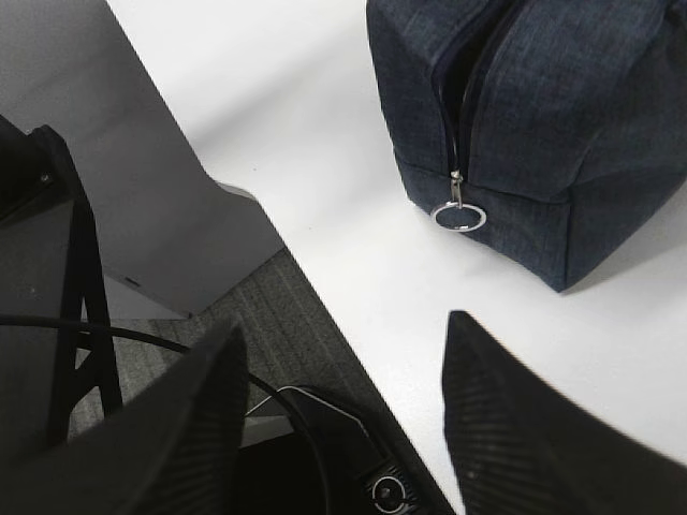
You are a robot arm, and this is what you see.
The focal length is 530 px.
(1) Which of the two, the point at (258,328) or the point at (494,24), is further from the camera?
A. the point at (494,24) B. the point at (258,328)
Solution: B
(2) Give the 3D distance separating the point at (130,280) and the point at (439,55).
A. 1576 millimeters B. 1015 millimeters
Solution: B
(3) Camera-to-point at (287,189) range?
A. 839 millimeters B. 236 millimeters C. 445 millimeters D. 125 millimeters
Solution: C
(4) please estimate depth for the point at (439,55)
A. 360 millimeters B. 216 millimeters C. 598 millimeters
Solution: B
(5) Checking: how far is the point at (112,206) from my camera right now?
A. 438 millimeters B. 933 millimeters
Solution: B
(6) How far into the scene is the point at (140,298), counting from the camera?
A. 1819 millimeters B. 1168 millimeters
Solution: B
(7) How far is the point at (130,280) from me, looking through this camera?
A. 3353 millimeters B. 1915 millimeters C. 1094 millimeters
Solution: C
